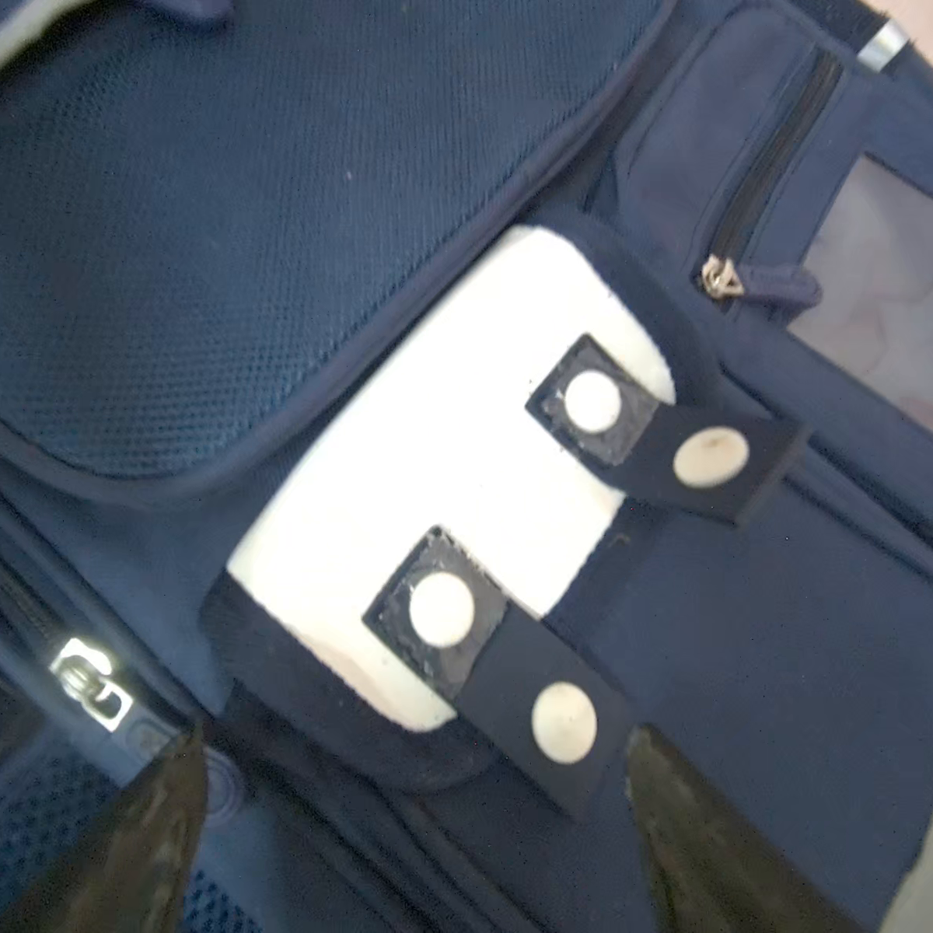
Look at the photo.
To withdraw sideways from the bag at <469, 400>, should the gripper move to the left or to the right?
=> left
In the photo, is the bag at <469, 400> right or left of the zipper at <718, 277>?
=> left
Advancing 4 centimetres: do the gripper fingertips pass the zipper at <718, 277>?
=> nope
